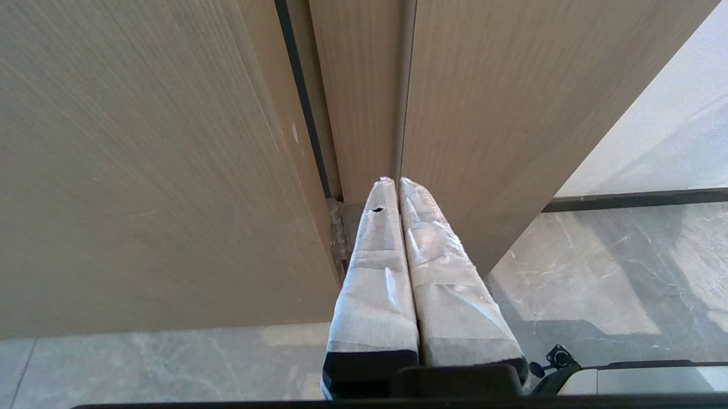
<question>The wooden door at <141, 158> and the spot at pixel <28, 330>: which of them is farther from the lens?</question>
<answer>spot at pixel <28, 330></answer>
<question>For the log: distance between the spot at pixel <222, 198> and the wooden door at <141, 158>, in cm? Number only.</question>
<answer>5.9</answer>
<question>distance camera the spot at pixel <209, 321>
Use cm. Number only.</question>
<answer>63.1</answer>
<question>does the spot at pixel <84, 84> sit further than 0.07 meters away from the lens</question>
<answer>yes</answer>
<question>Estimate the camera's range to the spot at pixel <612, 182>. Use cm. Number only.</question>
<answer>71.7</answer>
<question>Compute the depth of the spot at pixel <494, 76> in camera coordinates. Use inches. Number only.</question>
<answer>9.7</answer>
